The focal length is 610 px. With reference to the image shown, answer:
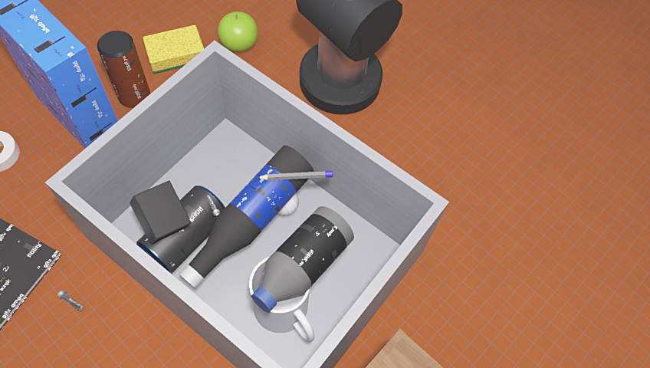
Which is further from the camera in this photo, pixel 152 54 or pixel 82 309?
pixel 152 54

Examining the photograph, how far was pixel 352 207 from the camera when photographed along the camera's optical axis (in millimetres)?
925

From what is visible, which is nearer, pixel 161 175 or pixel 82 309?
pixel 82 309

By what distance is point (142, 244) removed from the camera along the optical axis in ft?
2.700

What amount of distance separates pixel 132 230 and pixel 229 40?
35.9cm

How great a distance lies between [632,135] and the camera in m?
1.033

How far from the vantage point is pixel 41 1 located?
3.621 feet

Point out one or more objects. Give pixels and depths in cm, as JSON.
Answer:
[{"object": "pencil", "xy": [297, 175], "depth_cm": 83.2}, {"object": "bolt", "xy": [70, 300], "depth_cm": 83.8}, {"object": "bottle", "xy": [248, 213], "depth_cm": 82.2}, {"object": "can", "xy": [188, 237], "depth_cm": 83.9}]

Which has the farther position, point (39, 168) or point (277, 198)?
point (39, 168)

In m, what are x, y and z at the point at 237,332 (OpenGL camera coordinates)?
(-0.097, -0.164, -0.670)

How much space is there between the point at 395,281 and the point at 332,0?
0.400 meters

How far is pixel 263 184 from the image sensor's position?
2.744 feet

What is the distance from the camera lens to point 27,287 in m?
0.842

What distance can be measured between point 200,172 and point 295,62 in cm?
27.0

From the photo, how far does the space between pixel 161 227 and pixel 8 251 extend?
260mm

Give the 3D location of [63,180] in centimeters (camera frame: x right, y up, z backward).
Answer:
(-32.3, 0.4, -74.8)

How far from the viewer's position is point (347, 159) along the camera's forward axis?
0.827 meters

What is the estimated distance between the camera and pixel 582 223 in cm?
94.8
